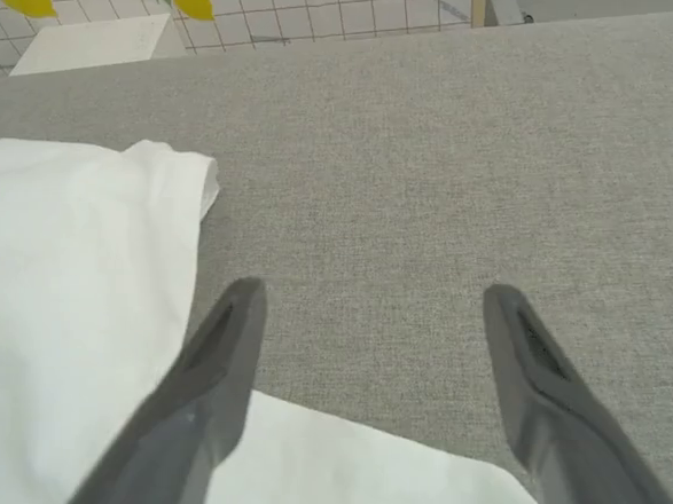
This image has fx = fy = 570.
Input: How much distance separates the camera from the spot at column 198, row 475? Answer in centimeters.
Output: Approximately 7 cm.
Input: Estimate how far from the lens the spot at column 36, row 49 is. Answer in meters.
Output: Approximately 0.89 m.
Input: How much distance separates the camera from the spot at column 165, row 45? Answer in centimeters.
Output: Approximately 86 cm.
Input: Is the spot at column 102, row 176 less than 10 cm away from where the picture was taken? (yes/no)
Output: No.
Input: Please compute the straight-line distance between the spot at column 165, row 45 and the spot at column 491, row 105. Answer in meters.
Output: Approximately 0.70 m.
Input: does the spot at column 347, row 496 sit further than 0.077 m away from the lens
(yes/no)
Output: Yes.
